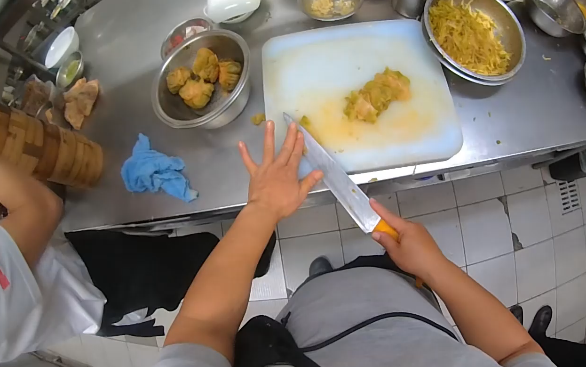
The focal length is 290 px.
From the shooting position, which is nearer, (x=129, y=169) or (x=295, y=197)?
(x=295, y=197)

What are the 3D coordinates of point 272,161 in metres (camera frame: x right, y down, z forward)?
(-0.038, -0.040, 0.526)

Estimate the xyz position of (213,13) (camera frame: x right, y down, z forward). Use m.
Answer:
(-0.222, -0.451, 0.660)

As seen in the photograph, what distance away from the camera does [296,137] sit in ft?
1.759

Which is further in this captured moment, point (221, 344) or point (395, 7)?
point (395, 7)

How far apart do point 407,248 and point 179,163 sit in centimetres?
51.8

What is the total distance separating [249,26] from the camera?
68.0cm

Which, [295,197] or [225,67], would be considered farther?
[225,67]

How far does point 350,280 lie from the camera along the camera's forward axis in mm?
415

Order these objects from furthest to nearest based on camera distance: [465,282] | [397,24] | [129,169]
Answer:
[129,169] → [397,24] → [465,282]

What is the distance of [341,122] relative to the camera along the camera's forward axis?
55.3 centimetres

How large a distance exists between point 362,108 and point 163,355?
521 mm

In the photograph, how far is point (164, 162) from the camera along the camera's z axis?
62.3cm

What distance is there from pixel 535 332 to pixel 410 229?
1531 millimetres

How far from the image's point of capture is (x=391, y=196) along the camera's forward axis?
1368 millimetres

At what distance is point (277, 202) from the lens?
0.486 metres

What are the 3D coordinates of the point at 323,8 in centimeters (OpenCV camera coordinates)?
(7.2, -44.1, 63.7)

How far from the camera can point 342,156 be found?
0.546 meters

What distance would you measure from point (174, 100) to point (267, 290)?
1.132 m

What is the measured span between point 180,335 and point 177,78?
51.4 cm

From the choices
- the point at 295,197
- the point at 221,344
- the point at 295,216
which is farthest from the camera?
the point at 295,216

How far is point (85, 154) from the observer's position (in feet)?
2.164

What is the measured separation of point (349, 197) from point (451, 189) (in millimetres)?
1068
